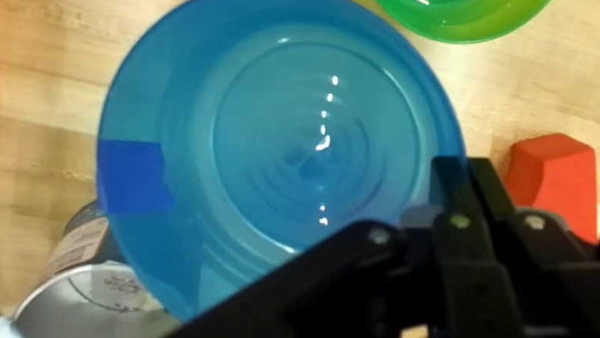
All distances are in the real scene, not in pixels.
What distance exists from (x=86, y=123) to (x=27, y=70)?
3.8 cm

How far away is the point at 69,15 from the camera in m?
0.295

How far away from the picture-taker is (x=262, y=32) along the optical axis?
0.623ft

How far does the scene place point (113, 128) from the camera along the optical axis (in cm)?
18.9

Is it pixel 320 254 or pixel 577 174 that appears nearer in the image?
pixel 320 254

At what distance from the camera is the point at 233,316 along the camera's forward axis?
0.096 metres

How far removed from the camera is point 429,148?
0.193 m

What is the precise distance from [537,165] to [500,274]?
9.78 inches

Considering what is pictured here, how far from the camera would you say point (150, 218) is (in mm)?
193

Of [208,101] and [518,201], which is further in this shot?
[518,201]

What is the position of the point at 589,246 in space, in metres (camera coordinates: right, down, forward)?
(0.063, 0.017, 0.119)

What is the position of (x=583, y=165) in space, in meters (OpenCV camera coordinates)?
(0.167, -0.002, 0.318)

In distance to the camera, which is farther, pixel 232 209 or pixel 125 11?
pixel 125 11

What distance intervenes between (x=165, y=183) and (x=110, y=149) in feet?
0.067

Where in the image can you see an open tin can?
(81, 250)

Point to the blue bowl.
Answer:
(310, 119)

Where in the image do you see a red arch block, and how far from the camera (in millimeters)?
(564, 184), 320 millimeters

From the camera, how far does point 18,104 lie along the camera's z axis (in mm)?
307

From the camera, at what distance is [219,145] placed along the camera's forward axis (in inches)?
7.87

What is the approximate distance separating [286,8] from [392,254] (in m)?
0.103
